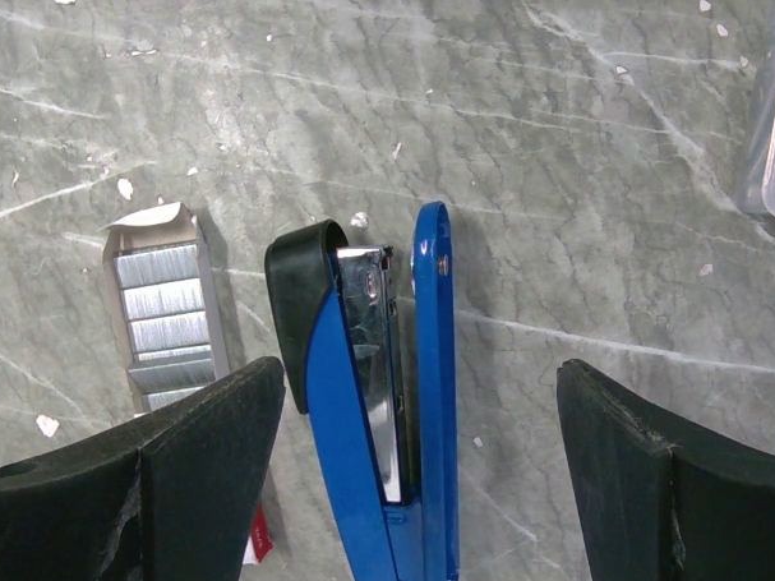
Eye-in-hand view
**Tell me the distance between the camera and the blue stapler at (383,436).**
approximately 19.6 cm

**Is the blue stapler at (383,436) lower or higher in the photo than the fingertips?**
lower

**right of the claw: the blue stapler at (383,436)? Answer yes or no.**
no

